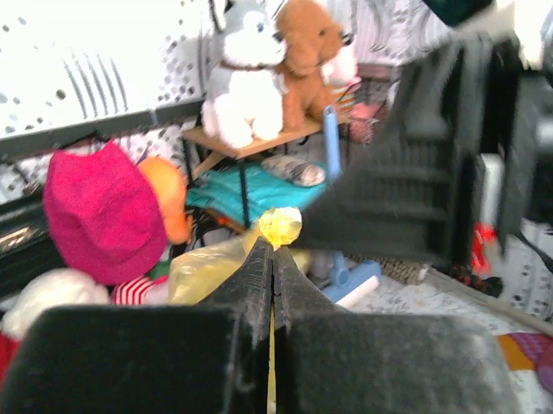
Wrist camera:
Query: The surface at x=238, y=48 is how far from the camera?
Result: Roughly 51.5cm.
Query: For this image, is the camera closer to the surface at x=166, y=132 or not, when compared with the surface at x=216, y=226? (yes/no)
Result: Yes
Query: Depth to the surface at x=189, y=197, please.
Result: That's 73.3cm.
